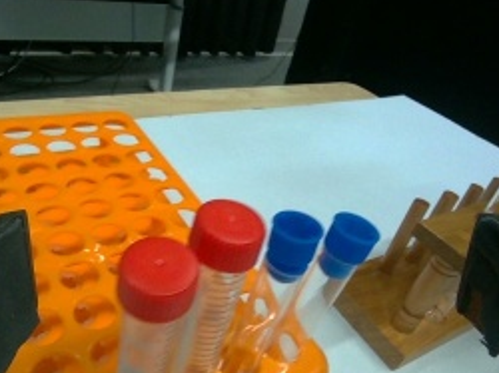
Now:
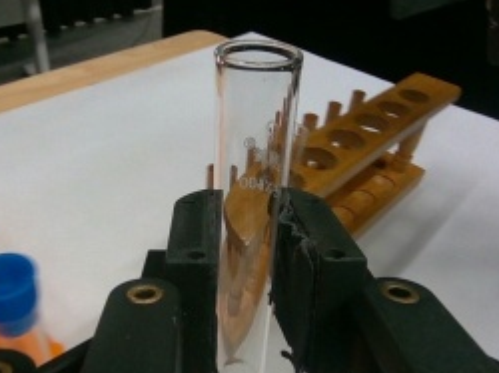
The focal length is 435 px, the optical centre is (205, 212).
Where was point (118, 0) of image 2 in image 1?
[245, 41]
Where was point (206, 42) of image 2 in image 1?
[357, 96]
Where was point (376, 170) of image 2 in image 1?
out of view
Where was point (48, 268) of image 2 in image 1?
hidden
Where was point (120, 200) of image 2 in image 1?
hidden
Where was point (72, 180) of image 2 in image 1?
[252, 184]
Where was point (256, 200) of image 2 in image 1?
moved
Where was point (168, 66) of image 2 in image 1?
[328, 108]
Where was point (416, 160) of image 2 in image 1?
out of view
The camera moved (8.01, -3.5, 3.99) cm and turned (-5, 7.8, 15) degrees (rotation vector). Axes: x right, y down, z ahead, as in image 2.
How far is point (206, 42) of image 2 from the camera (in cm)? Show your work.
Match in image 1: (357, 96)
Lens distortion: small
Corrected for the turn = (357, 96) rotated by (5, -7.8, -15) degrees = (258, 31)
Disparity in x = 258 - 206 = 52 px
Pixels from centre = 258 - 205 = 53 px
Depth = (focal length × move right - pixels from centre × move ahead) / disparity = (435 × 8.01 - 53 × 3.99) / 52 = (3484.35 - 211.47) / 52 = 3272.88 / 52 = 62.9 cm
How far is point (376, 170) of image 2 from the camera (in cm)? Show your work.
Match in image 1: out of view, so can't triangulate
Estimated depth ≈ 34.4 cm
